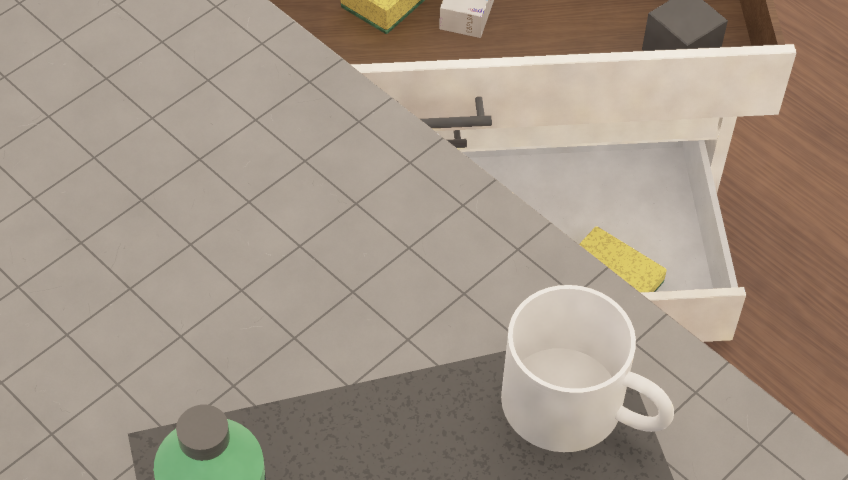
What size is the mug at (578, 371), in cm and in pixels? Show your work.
True size ~ 10.9 cm
Edges: (557, 286), (597, 443)
Size in pixels = sqrt((597 - 557)**2 + (443 - 286)**2) = 162 px
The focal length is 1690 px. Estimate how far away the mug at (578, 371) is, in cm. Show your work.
Distance = focal length * true size / size in pixels = 1690 * 10.9 / 162 = 113.7 cm
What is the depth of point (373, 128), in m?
1.303
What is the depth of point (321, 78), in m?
1.332
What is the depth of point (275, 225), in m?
1.246
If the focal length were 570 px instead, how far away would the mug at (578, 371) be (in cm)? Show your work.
Distance = focal length * true size / size in pixels = 570 * 10.9 / 162 = 38.4 cm
